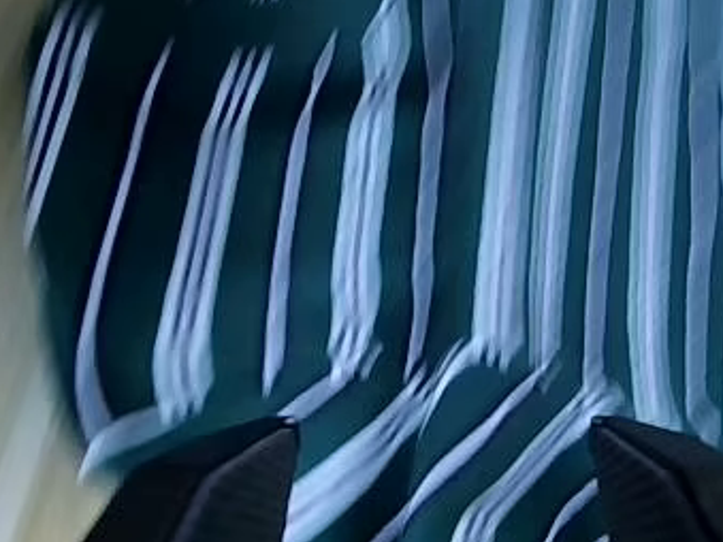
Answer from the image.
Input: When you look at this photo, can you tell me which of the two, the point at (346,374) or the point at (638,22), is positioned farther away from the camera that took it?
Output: point at (638,22)
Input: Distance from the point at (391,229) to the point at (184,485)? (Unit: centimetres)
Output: 12.0
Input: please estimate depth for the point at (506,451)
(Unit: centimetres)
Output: 15.9
